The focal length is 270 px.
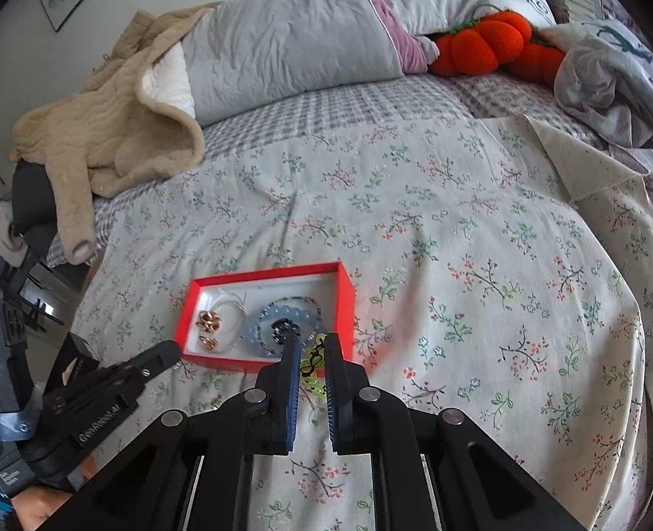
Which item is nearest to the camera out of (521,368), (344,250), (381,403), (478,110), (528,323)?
(381,403)

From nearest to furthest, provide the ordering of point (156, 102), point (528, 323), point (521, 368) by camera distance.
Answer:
point (521, 368) < point (528, 323) < point (156, 102)

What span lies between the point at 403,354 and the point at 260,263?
215 millimetres

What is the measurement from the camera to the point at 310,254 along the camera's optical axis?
1.089 feet

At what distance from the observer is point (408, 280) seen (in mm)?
277

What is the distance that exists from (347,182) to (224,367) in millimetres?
322

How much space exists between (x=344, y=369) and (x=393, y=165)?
1.247 ft

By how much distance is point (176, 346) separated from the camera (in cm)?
18.4

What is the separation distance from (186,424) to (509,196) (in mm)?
415

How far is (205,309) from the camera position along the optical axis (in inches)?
11.63

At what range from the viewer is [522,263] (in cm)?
24.5

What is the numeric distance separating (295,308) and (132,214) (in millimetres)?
598

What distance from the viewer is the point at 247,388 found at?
0.263m

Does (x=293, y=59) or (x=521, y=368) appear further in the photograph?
(x=293, y=59)

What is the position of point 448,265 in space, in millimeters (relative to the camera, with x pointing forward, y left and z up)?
(273, -131, 1)

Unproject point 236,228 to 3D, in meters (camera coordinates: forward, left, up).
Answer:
(0.437, 0.150, 0.062)

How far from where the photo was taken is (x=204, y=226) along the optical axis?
0.469m

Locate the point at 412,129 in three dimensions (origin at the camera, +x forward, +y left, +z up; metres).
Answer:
(0.398, -0.145, 0.227)

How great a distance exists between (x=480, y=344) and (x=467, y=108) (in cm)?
51.4

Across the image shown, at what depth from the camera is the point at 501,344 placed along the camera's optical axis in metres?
0.210

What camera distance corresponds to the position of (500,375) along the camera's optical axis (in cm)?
19.4

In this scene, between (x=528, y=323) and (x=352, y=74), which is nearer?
(x=528, y=323)
